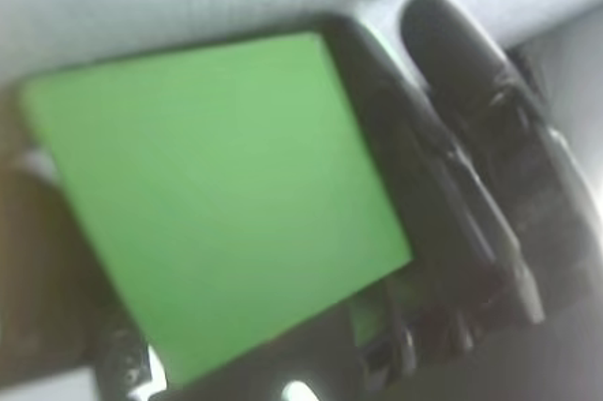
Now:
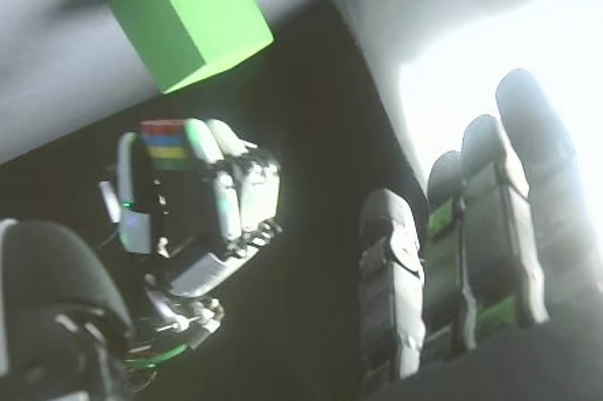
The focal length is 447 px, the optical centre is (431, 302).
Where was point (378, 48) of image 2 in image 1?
[576, 129]
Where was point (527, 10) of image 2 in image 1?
out of view
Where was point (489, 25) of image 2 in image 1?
out of view
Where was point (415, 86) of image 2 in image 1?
out of view
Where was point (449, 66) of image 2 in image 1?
out of view
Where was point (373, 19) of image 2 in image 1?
[576, 89]
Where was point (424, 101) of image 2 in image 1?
out of view
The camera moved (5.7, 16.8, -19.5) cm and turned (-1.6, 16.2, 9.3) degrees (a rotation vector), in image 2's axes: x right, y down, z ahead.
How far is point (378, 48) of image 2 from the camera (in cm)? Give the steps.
Same point in image 1: (576, 129)
Lens distortion: small
Corrected for the turn = (576, 129) rotated by (1.6, -16.2, -9.3) degrees = (417, 111)
Disparity in y = 111 - 48 = 63 px
Pixels from centre = 111 - 302 = -191 px
Depth = (focal length * move down - pixels from centre * move ahead) / disparity = (447 * 16.8 - (-191) * (-19.5)) / 63 = (7509.6 - 3724.5) / 63 = 3785.1 / 63 = 60.1 cm
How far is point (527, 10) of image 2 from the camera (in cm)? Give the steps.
Same point in image 1: out of view, so can't triangulate
Depth by eye ~ 45.4 cm
